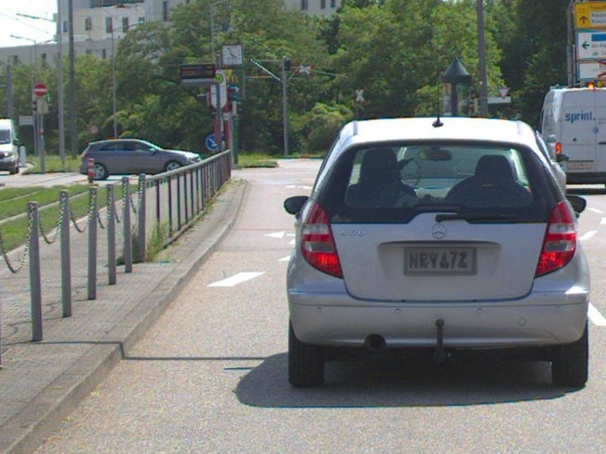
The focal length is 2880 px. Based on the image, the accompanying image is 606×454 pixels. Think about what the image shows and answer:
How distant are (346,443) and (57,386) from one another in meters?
2.38

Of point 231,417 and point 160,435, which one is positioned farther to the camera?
point 231,417

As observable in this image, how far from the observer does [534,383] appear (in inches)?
667

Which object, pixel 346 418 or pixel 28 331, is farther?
pixel 28 331

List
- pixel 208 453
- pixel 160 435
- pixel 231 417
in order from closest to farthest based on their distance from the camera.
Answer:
pixel 208 453 < pixel 160 435 < pixel 231 417

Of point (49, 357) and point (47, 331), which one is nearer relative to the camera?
point (49, 357)

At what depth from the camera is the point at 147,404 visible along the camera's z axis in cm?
1552

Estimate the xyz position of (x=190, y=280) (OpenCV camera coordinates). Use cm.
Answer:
(-104, 49, 2663)

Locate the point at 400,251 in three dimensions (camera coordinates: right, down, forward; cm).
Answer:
(54, 13, 1599)

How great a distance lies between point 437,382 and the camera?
56.0ft

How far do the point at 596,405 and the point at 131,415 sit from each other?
2.55 m

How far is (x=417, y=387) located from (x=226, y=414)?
6.55ft

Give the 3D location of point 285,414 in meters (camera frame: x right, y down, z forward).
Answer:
(-0.09, 0.98, 15.13)

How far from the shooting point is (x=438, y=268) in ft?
52.6

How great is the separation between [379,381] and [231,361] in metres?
1.74

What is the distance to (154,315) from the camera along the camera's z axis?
71.4 ft

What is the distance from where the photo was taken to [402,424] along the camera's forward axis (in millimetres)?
14642

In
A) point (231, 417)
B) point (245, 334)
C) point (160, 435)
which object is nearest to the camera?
point (160, 435)

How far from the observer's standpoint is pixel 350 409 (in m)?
15.7

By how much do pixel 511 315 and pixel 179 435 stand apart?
2.55 m

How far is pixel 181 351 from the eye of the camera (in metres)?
19.4

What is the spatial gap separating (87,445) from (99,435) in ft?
1.56

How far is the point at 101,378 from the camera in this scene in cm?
1625
